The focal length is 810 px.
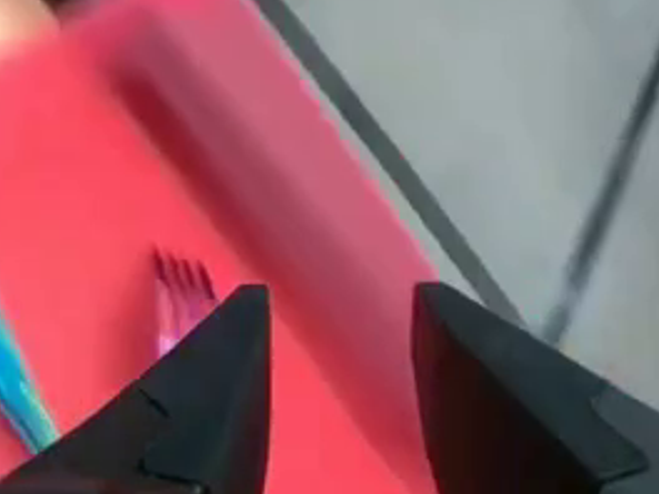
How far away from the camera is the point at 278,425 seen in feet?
0.903

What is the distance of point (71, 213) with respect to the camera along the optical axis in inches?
9.63

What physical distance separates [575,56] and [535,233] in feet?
2.153

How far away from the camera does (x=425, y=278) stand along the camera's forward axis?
0.804 feet

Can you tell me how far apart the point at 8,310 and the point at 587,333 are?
1.859 metres

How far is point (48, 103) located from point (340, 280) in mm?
109

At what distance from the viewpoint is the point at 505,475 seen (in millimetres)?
78

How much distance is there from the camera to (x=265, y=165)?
25.1 cm

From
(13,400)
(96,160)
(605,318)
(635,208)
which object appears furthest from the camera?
(635,208)

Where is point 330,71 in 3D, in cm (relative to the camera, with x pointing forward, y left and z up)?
(159.2, 0.0, 35.2)

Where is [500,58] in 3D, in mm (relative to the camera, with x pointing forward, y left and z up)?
(2014, -423, 472)

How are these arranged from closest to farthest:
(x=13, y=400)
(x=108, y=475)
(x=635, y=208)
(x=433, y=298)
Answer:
(x=108, y=475)
(x=433, y=298)
(x=13, y=400)
(x=635, y=208)

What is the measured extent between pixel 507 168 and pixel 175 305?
67.99 inches

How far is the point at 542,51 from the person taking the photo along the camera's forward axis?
2159 mm

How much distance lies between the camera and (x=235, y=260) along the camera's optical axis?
0.279m

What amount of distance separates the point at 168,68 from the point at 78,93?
34mm

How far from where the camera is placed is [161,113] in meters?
0.263

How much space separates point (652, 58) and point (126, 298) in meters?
2.667

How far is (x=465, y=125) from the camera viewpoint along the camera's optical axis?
184.1 centimetres

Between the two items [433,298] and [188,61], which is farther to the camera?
[188,61]

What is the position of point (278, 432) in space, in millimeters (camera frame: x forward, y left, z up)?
(275, 18, -61)

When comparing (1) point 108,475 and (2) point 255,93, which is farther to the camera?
(2) point 255,93

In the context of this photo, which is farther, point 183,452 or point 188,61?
point 188,61
